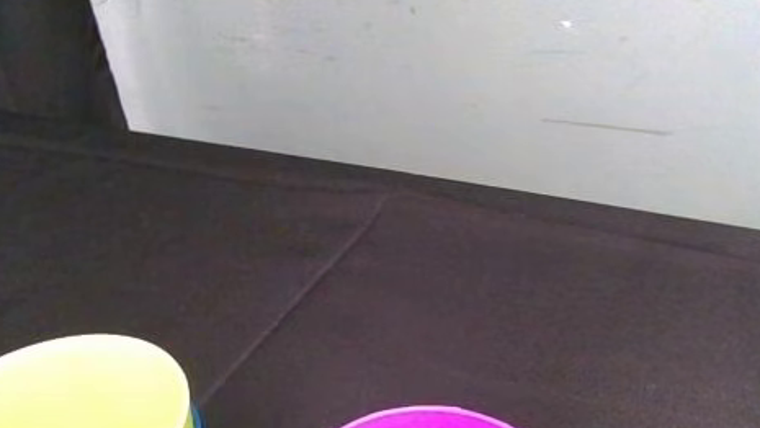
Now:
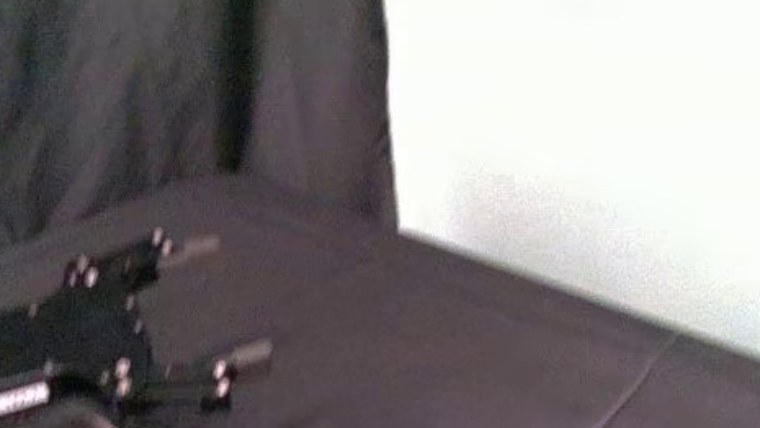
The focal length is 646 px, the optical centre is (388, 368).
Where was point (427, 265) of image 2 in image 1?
[144, 153]
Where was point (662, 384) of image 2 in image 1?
[396, 217]
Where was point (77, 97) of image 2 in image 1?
out of view
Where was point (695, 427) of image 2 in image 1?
[429, 246]
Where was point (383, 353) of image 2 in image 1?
[89, 237]
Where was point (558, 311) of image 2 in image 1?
[288, 173]
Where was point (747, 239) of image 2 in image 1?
[481, 112]
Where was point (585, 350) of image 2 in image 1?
[317, 201]
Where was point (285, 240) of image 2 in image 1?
out of view
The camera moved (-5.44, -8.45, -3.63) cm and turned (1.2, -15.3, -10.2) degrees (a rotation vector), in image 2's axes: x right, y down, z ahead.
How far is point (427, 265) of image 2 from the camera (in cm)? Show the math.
Match in image 1: (144, 153)
Lens distortion: small
Corrected for the turn = (144, 153) rotated by (-1.2, 15.3, 10.2) degrees = (365, 156)
Shift in y = 156 - 265 = -109 px
Pixels from centre = 156 - 368 = -212 px
Depth = (focal length * move down - pixels from centre * move ahead) / shift = (646 * (-8.45) - (-212) * (-3.63)) / (-109) = (-5458.7 - 769.56) / (-109) = -6228.26 / (-109) = 57.1 cm
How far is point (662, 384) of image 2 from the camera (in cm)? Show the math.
Match in image 1: (396, 217)
Lens distortion: small
Corrected for the turn = (396, 217) rotated by (-1.2, 15.3, 10.2) degrees = (599, 244)
Shift in y = 244 - 384 = -140 px
Pixels from centre = 244 - 368 = -124 px
Depth = (focal length * move down - pixels from centre * move ahead) / shift = (646 * (-8.45) - (-124) * (-3.63)) / (-140) = (-5458.7 - 450.12) / (-140) = -5908.82 / (-140) = 42.2 cm
